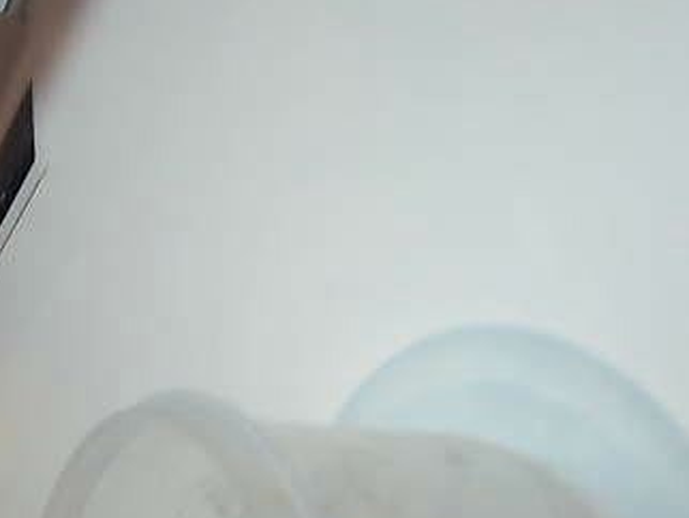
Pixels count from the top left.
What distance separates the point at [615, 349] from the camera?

182 mm

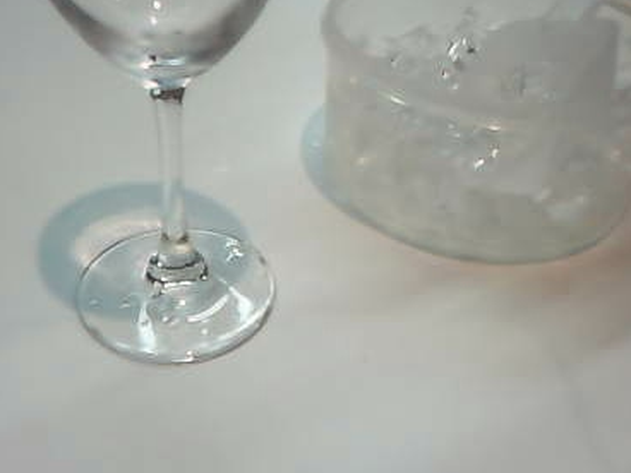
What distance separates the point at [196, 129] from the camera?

390 mm

